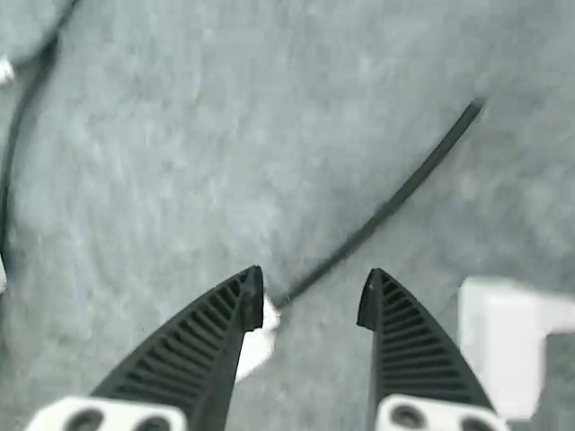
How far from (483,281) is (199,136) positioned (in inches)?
5.73

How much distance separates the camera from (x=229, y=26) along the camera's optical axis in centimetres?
19.5

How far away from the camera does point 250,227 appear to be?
0.615ft

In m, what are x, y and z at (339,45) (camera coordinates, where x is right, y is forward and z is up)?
(0.020, 0.191, 0.080)

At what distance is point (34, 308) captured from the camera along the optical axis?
0.629 feet

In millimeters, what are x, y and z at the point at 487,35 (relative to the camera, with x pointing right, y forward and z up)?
(88, 187, 83)

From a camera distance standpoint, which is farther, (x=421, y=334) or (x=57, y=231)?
(x=57, y=231)

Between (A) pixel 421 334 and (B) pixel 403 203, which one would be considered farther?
(B) pixel 403 203

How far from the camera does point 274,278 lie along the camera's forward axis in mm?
186

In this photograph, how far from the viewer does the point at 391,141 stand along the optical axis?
18.6 centimetres

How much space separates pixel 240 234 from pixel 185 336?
93mm

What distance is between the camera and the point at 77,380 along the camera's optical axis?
0.189 m

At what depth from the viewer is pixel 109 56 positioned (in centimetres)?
19.7

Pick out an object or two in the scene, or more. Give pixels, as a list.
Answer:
- black cord (395, 202)

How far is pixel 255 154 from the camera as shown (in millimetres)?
190

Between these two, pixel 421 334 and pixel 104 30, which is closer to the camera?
pixel 421 334

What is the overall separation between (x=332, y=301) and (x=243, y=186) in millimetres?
67

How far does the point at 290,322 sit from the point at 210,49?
134 millimetres
